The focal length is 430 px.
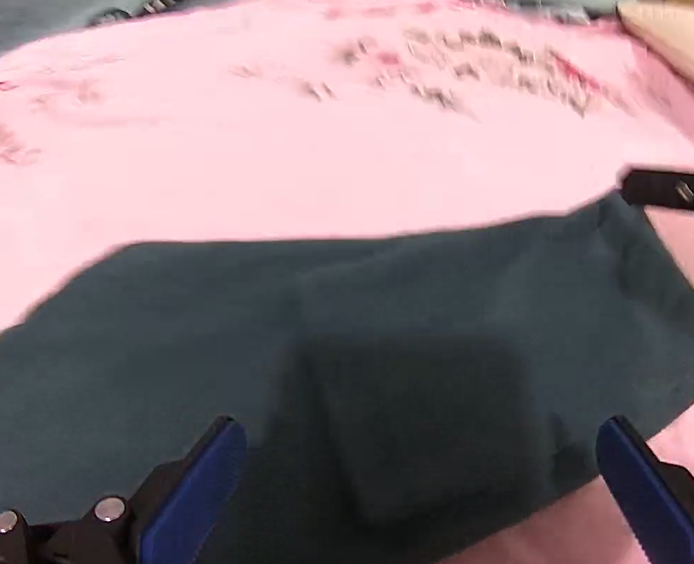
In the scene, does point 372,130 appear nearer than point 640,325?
No

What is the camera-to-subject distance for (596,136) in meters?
0.328

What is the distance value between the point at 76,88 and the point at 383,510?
0.468 metres

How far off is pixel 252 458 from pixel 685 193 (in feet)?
0.648

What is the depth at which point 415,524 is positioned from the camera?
130 mm

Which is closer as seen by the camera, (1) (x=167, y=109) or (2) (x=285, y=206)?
(2) (x=285, y=206)

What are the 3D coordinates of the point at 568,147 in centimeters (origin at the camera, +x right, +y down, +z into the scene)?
(17.7, -11.3, 30.8)

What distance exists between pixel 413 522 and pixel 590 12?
0.838 meters

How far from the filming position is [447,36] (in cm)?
44.1

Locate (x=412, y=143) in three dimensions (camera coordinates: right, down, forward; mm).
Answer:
(44, -98, 292)

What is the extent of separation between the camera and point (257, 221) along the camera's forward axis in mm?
239

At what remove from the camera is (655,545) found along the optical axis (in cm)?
5.5

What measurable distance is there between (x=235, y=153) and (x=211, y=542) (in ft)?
0.775

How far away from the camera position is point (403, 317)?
18.2 cm

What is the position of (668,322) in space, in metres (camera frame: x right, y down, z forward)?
(0.163, 0.020, 0.176)

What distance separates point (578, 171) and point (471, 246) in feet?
0.498

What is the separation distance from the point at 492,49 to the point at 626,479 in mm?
490

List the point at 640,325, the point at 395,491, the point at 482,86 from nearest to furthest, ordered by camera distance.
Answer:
1. the point at 395,491
2. the point at 640,325
3. the point at 482,86

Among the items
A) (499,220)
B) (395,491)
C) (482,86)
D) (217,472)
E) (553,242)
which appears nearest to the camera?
(217,472)

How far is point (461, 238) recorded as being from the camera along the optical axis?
20.9 cm

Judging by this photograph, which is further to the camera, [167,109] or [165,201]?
[167,109]

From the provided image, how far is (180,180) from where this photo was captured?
264 mm

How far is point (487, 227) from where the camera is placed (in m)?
0.218
